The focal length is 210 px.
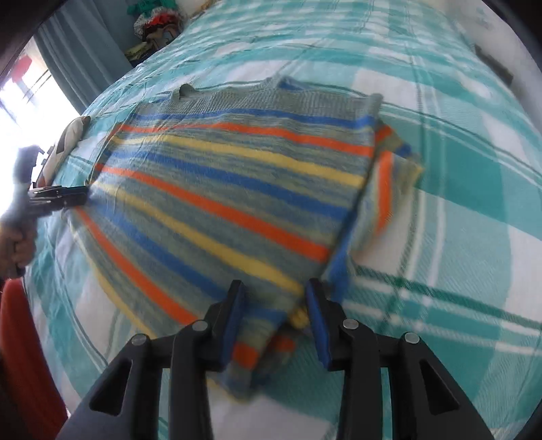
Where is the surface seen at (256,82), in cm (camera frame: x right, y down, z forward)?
(-2.0, -17.6, 19.9)

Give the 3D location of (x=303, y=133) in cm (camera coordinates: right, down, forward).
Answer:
(2.2, -7.6, 14.7)

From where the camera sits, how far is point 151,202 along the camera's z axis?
0.156m

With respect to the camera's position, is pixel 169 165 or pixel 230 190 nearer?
pixel 230 190

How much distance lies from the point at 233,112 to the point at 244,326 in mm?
186

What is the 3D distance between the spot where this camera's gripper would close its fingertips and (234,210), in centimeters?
5.7

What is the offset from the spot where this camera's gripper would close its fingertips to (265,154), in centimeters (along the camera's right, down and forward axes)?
(-0.8, -9.4, 1.7)

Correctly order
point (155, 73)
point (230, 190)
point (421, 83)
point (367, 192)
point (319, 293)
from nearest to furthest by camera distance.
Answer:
point (319, 293)
point (367, 192)
point (230, 190)
point (421, 83)
point (155, 73)

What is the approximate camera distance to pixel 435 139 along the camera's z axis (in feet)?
0.423

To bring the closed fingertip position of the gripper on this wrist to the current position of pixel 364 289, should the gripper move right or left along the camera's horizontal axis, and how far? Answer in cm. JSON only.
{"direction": "right", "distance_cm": 4.9}

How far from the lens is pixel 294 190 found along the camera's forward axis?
130 millimetres

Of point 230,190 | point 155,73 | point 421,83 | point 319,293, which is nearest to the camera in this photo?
point 319,293

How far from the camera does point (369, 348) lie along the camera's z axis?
0.061 metres

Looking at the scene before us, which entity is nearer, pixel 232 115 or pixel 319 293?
pixel 319 293

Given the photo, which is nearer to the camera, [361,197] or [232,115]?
[361,197]

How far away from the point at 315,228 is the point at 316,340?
61mm

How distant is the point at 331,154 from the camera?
135 millimetres

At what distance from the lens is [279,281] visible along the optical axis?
10.8 centimetres

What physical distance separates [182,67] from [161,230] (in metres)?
0.465

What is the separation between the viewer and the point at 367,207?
0.113 m

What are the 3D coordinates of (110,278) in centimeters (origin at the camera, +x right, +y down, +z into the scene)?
(-13.8, 3.9, 13.4)

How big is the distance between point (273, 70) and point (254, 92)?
74mm

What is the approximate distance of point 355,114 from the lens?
5.56 inches

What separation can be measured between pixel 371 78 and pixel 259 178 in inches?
7.50

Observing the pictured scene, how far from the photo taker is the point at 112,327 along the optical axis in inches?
4.61

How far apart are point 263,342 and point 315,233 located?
0.217 ft

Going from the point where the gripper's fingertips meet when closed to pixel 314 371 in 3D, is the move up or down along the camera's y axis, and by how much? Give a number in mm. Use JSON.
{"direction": "down", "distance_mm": 37}
